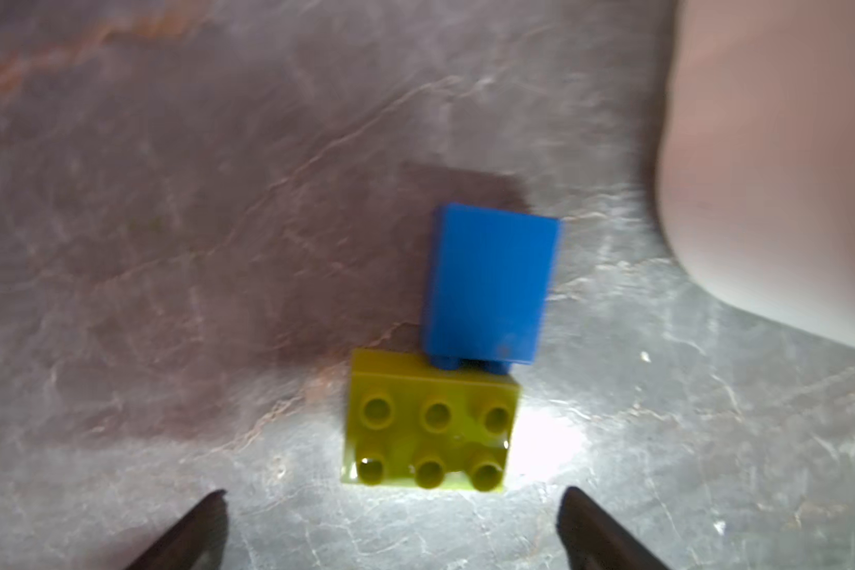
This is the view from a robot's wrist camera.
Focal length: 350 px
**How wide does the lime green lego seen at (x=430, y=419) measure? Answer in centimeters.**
3.1 centimeters

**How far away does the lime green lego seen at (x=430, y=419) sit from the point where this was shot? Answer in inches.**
3.7 inches

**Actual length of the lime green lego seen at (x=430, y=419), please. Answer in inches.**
1.7 inches

